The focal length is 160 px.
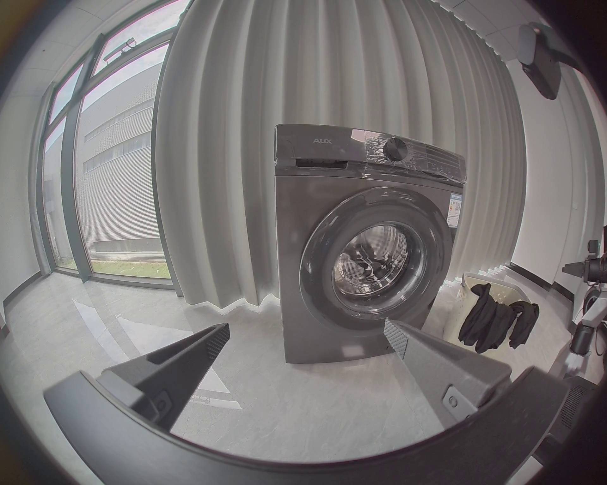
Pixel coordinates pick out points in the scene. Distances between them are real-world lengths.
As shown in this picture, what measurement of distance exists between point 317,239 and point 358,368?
60.9 cm

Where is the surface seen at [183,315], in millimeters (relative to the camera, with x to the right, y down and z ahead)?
(-734, 447, 817)

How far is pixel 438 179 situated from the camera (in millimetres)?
368

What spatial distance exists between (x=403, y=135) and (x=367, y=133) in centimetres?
59.7

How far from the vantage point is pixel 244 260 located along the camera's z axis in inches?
33.44

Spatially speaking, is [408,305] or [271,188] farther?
[271,188]

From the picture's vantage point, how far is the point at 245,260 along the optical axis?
0.843 m

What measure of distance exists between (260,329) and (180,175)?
89.7cm

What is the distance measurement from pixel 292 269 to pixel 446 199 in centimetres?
51.3

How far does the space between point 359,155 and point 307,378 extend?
2.566ft

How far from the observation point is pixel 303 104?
2.127 feet

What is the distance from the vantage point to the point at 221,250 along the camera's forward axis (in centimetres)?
81.6

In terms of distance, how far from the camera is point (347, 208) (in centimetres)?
36.2

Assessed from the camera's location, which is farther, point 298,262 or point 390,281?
point 390,281

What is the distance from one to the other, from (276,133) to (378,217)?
1.036ft

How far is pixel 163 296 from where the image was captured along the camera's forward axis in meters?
0.954

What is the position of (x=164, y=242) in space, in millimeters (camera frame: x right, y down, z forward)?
(-849, -3, 823)

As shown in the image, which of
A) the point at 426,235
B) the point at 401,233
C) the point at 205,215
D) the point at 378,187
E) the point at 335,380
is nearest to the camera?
the point at 378,187

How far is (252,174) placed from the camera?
722mm

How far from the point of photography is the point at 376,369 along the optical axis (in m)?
0.553

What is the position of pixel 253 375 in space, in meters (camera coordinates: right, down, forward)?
(-0.204, 0.543, 0.541)

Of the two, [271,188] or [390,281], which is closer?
[390,281]

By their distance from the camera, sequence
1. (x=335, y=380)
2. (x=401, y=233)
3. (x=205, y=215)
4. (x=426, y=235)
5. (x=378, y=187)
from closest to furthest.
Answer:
(x=378, y=187) → (x=426, y=235) → (x=401, y=233) → (x=335, y=380) → (x=205, y=215)
